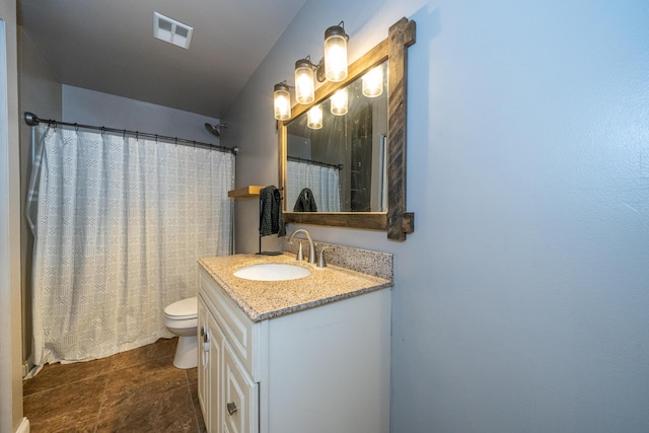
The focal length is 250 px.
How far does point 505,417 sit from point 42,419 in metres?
2.12

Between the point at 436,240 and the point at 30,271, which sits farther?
the point at 30,271

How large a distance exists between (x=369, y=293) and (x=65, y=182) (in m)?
2.25

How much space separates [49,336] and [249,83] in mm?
2382

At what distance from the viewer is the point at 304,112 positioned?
1.39 m

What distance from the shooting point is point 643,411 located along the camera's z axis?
1.57 feet

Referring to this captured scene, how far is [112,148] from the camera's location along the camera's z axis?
75.1 inches

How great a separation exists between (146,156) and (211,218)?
71 cm

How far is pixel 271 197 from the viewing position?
154cm

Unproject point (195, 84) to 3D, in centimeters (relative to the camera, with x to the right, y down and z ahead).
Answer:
(-116, -118, 220)

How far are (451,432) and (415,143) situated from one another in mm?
935

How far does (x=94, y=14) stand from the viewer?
1444 millimetres

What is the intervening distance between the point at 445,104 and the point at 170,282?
92.7 inches

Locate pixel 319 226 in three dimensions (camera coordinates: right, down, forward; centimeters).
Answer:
(-2, 5, 132)

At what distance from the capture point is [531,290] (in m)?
0.61

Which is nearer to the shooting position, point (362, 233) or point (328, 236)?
point (362, 233)

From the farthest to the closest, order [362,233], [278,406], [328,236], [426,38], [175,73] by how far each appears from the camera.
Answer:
[175,73] > [328,236] > [362,233] > [426,38] > [278,406]

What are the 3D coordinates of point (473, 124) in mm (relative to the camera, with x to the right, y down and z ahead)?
(431, -267, 713)

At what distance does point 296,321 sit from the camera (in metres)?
0.71

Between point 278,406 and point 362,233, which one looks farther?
point 362,233

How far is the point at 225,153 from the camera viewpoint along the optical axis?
7.80 ft

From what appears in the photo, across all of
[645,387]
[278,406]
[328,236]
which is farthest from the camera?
[328,236]

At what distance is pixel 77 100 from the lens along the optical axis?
225 centimetres
